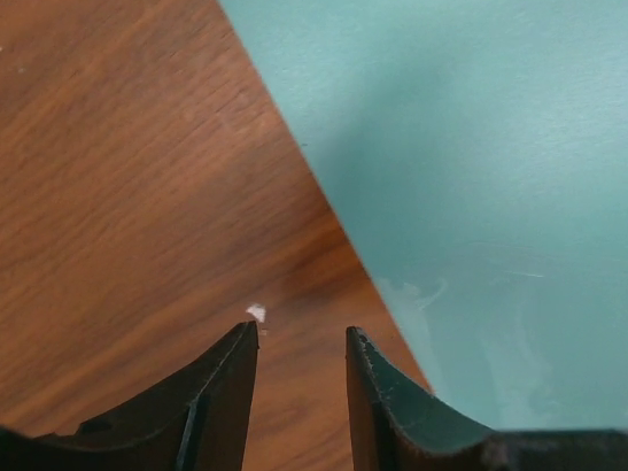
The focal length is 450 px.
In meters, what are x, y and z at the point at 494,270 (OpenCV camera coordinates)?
(0.066, 0.013, 0.162)

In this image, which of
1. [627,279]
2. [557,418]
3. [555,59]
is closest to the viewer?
[557,418]

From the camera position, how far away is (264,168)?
0.158 metres

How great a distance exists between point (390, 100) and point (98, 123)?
102 mm

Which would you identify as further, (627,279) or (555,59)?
(627,279)

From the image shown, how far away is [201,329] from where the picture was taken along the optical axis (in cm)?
18.9

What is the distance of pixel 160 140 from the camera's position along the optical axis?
159mm

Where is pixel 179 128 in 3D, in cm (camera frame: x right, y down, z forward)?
(-4.7, -3.7, 15.7)

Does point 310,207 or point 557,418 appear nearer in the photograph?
point 557,418

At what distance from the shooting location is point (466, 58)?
0.136 meters

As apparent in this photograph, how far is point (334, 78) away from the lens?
0.470ft

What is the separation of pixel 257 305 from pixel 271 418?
6.0 centimetres

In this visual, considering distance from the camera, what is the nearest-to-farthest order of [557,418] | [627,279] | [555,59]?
[557,418] → [555,59] → [627,279]

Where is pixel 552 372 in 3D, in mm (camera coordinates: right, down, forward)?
(96, 55, 175)

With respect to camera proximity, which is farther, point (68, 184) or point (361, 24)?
point (68, 184)

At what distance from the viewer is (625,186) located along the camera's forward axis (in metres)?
0.144

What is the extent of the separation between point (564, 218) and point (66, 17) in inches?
7.07

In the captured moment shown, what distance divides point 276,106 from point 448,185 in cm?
6.4

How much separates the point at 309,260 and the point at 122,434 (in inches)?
5.03

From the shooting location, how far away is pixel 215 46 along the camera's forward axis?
14.5 cm

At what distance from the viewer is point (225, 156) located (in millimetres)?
159

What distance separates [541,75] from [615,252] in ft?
0.227

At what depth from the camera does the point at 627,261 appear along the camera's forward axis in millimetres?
153
